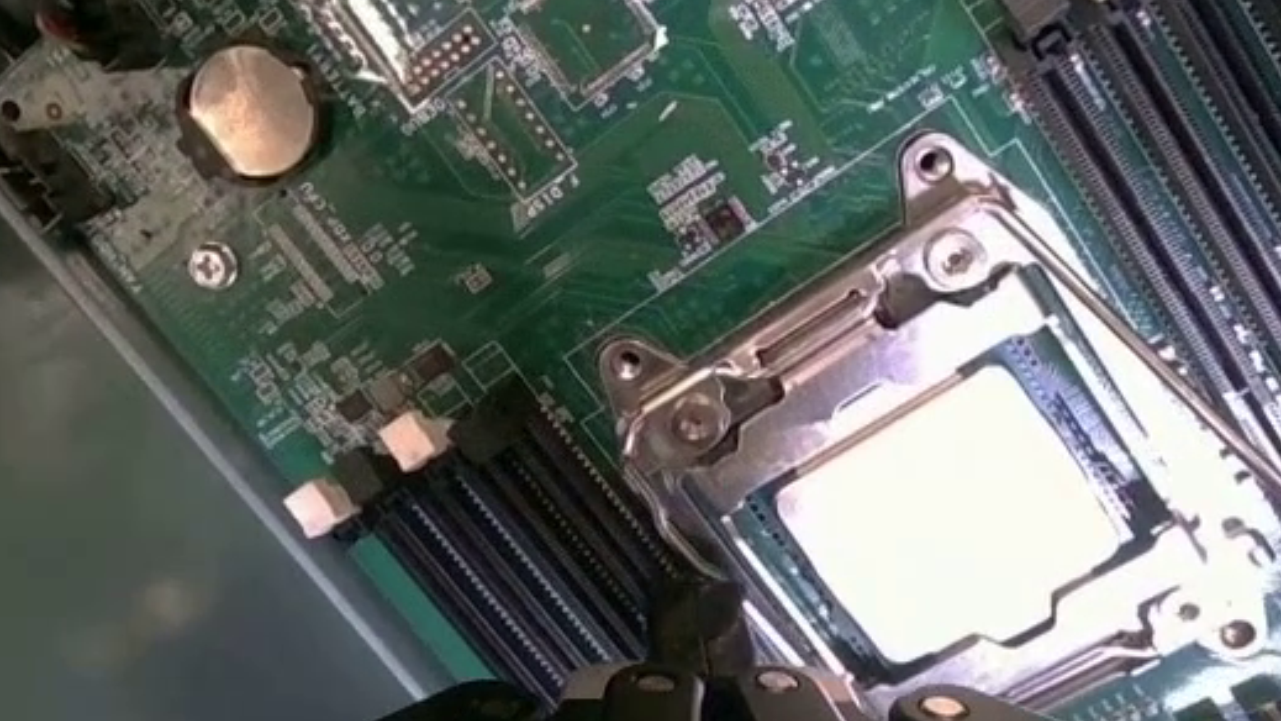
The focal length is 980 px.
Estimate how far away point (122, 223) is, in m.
0.161
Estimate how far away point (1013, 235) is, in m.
0.141
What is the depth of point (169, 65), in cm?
15.3
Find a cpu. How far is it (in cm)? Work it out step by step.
Location: (968, 512)
Edges: (842, 603), (1065, 449)
Size in the image = √((1065 - 842)² + (603 - 449)²) = 271 px
True size ≈ 4.2 cm
Depth = focal length × true size / size in the image = 980 × 4.2 / 271 = 15.2 cm
